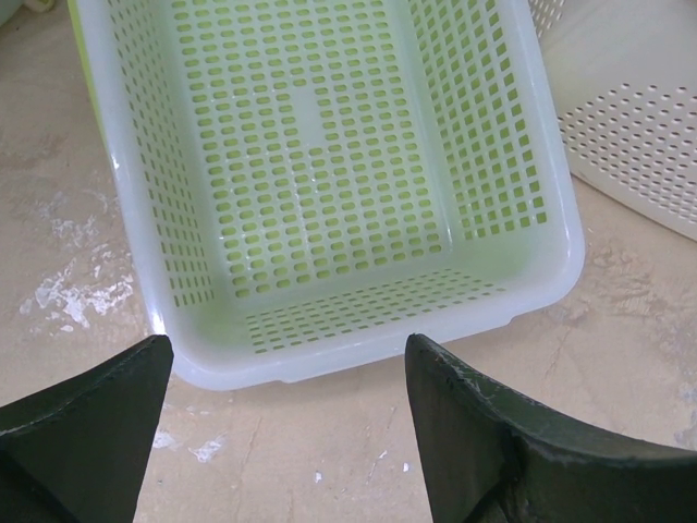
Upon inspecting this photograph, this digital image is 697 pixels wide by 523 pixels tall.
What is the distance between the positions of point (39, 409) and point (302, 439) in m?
0.304

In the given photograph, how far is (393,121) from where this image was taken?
1.263 ft

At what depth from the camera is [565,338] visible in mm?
420

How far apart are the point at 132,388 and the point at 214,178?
0.265 meters

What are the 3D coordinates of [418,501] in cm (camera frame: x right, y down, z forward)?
(5.6, 19.2, 37.6)

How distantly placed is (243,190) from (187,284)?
0.101 m

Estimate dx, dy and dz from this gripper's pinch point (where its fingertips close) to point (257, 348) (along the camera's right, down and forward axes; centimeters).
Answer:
(-3.5, 2.5, 12.2)

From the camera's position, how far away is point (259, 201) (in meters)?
0.355

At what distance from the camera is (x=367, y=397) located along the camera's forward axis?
1.228 feet

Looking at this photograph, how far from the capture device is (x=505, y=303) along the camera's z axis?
28.8cm

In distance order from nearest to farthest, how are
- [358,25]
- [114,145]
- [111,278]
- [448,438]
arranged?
[448,438], [114,145], [111,278], [358,25]

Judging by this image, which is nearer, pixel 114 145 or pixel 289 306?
pixel 114 145

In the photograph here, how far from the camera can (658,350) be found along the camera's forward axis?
441 mm

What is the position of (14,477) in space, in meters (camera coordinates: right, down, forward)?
(-0.045, 0.029, 0.060)

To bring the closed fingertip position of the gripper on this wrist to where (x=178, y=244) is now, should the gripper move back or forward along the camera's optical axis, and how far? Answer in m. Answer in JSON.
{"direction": "forward", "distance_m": 0.134}

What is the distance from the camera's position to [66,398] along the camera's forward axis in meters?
0.084

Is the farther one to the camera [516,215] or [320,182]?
[320,182]

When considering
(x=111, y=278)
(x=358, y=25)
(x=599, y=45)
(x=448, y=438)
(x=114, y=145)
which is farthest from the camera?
(x=358, y=25)

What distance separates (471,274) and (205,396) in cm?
21.7

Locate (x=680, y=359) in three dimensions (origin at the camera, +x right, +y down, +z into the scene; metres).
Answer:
(0.301, 0.089, 0.445)

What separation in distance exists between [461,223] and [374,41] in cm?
16.5

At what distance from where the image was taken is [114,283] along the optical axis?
0.335 metres

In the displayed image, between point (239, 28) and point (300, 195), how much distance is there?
139 millimetres

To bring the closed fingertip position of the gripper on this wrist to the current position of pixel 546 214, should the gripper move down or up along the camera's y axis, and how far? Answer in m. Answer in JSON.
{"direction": "up", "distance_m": 0.056}

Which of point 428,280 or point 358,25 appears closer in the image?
point 428,280

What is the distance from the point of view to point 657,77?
286 mm

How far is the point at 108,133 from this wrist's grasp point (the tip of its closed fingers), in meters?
0.170
